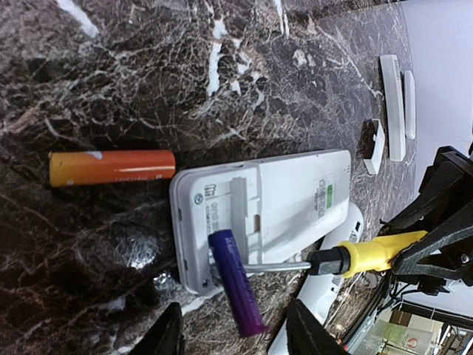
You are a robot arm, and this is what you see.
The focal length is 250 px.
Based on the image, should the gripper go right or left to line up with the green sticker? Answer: right
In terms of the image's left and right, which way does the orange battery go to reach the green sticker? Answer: right
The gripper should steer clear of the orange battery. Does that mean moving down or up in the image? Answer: down
